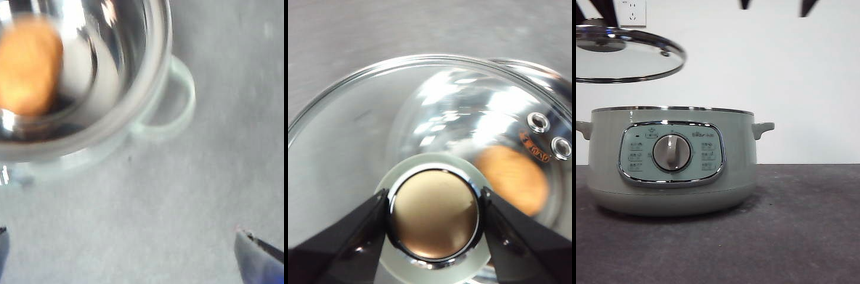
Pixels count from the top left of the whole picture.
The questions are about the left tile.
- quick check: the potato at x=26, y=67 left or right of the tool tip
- left
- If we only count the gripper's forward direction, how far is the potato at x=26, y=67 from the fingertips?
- about 19.3 centimetres
